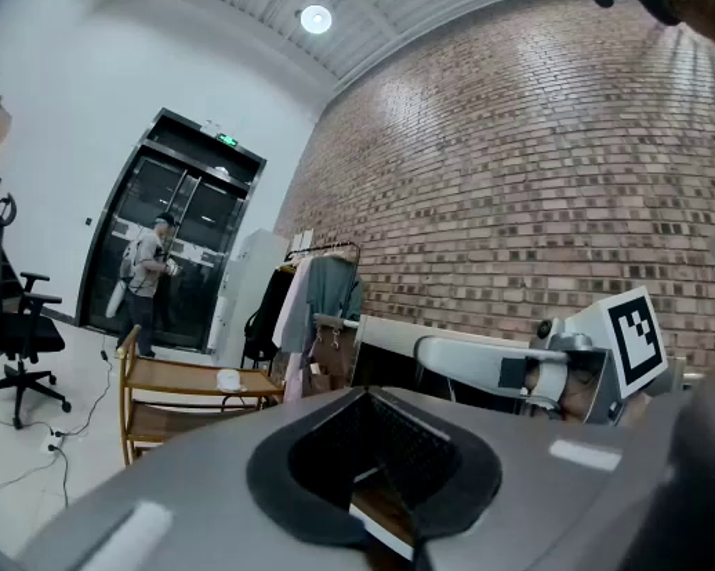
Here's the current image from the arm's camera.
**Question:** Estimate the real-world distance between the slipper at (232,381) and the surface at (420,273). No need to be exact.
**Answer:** 107 cm.

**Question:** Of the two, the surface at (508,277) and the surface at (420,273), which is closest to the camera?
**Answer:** The surface at (508,277).

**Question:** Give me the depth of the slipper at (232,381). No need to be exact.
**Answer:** 78 cm.

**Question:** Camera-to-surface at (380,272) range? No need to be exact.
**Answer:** 134 cm.

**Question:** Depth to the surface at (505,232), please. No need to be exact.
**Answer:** 84 cm.

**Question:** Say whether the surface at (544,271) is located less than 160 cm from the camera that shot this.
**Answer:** Yes.

